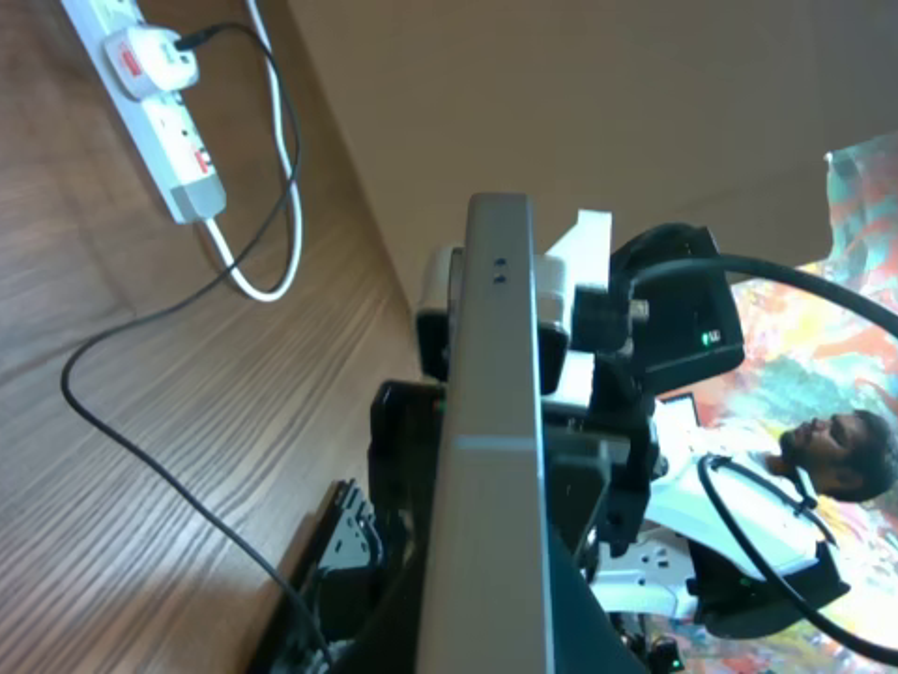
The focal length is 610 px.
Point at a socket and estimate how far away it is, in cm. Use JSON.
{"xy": [156, 118], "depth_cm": 48.7}
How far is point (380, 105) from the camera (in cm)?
87.3
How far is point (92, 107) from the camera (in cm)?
45.8
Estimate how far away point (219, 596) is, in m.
0.475
